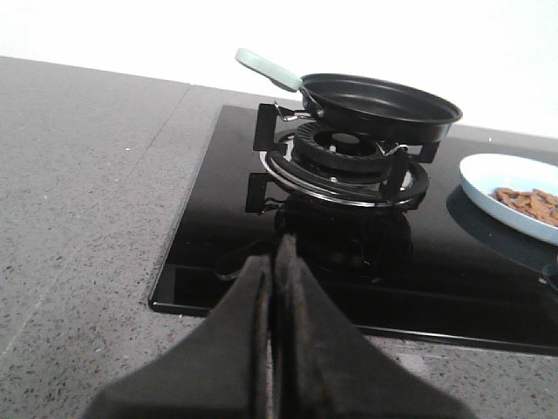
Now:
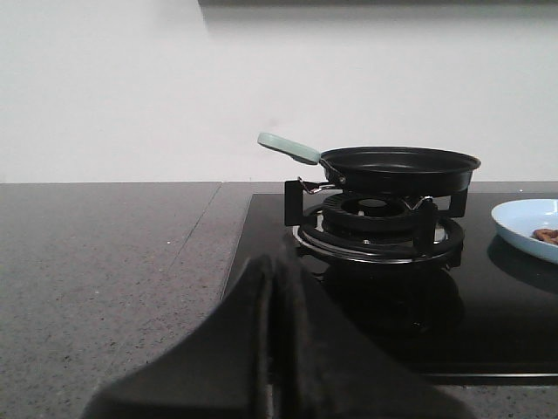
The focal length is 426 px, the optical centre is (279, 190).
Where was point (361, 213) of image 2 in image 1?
[333, 148]
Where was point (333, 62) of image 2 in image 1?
out of view
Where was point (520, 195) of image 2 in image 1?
[490, 146]
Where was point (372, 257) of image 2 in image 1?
[336, 196]
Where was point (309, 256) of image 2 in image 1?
[273, 183]
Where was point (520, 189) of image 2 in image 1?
[490, 139]
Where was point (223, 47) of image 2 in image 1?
out of view
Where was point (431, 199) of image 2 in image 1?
[406, 148]
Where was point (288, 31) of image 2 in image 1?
out of view
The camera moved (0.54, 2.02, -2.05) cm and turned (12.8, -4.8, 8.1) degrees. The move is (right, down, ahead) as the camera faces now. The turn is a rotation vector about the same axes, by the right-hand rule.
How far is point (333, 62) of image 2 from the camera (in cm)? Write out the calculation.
Same point in image 1: out of view, so can't triangulate
Depth by eye ≈ 69.2 cm
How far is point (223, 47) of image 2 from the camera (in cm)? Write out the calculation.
Same point in image 1: out of view, so can't triangulate
Depth by eye ≈ 68.4 cm
